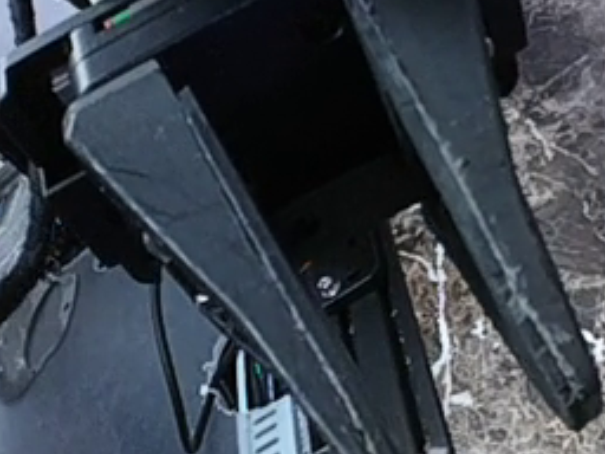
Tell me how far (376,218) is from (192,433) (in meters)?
0.37

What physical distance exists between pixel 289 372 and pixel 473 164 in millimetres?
39

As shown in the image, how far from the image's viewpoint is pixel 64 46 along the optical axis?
14.6cm

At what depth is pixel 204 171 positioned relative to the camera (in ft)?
0.39

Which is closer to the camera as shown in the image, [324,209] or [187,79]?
[187,79]

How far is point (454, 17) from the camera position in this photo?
0.397 feet

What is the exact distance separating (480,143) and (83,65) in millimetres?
68

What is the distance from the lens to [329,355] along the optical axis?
109 millimetres

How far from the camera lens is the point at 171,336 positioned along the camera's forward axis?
60.4 cm

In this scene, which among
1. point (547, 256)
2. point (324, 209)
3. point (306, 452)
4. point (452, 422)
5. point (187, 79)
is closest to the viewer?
point (547, 256)

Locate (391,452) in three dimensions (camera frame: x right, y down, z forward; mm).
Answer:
(11, 30, 104)

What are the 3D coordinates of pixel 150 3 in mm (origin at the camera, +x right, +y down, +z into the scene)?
(-28, -39, 139)

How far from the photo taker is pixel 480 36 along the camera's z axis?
0.394 ft

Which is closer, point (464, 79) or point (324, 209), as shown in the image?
point (464, 79)

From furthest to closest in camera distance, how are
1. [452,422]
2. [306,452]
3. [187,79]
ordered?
1. [306,452]
2. [452,422]
3. [187,79]

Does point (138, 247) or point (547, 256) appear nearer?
point (547, 256)

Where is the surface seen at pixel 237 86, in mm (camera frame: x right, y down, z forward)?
(-12, -24, 141)

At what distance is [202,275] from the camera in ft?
0.38

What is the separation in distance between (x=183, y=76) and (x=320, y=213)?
0.05m

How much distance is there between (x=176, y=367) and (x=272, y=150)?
44.3cm

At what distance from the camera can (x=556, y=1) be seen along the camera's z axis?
1.821ft

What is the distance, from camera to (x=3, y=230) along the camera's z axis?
2.912 ft

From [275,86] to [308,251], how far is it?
4.4 cm
